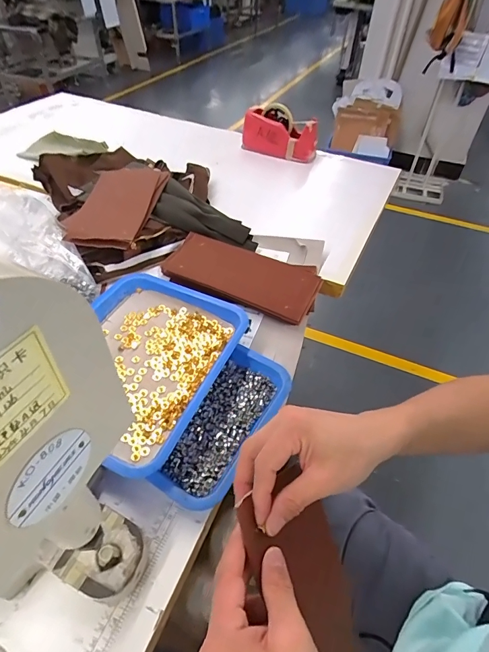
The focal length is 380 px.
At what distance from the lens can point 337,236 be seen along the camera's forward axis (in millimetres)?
1083

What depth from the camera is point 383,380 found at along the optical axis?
4.662 ft

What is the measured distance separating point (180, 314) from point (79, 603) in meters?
0.363

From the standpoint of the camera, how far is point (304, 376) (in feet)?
4.754

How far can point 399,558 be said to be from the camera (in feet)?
1.776

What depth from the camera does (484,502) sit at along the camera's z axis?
3.487 feet

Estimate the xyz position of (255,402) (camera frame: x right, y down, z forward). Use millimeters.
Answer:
(15, 104, 521)

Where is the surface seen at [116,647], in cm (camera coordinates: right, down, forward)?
(-11.8, 29.7, 35.2)

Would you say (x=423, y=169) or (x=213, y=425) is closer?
(x=213, y=425)

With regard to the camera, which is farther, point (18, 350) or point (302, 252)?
point (302, 252)

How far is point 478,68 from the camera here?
73.15 inches

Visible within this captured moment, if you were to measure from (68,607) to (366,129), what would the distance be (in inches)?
92.50

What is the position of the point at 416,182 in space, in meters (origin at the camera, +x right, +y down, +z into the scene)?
(1.005, -0.840, 2.230)

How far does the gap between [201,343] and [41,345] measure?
39.1cm

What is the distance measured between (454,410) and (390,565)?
0.975 ft

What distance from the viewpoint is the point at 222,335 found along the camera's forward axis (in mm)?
560

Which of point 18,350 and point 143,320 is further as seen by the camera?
point 143,320

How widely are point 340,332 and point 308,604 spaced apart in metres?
2.027

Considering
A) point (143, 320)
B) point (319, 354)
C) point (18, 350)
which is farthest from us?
point (319, 354)

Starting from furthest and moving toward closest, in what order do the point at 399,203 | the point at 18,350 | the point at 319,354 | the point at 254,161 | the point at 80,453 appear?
the point at 399,203 > the point at 319,354 > the point at 254,161 > the point at 80,453 > the point at 18,350

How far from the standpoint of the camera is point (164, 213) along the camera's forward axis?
745mm

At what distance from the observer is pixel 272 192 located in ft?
3.369

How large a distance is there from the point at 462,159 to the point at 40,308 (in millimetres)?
2883
